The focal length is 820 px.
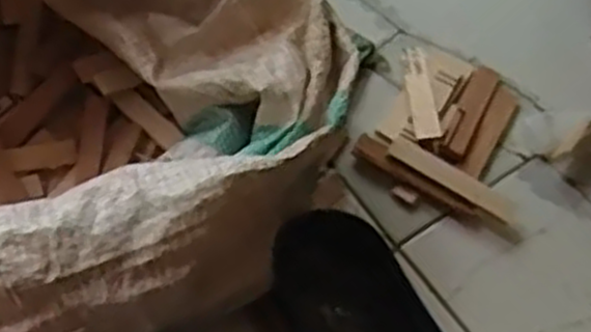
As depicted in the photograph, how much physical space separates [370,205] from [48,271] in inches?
10.82

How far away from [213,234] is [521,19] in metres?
0.390

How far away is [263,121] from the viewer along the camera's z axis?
21.16 inches

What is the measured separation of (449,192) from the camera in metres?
0.658

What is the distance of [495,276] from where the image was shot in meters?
0.643

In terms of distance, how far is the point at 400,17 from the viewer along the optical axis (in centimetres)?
73.1

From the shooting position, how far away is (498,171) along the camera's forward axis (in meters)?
0.676

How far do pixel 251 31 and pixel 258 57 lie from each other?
34mm

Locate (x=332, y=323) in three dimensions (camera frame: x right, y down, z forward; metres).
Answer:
(0.023, 0.110, 0.601)

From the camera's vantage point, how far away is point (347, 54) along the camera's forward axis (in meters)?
0.556

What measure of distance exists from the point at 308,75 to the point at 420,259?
0.180 m

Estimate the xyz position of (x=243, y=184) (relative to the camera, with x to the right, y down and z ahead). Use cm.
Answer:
(-3.1, 1.0, 47.7)

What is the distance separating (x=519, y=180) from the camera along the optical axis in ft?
2.225

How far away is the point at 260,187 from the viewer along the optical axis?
48.7cm

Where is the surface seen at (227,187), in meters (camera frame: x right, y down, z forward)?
(-0.040, 0.012, 0.474)

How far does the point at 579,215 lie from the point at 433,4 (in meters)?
0.210

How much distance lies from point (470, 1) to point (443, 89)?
10.8 centimetres

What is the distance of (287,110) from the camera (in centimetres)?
52.7
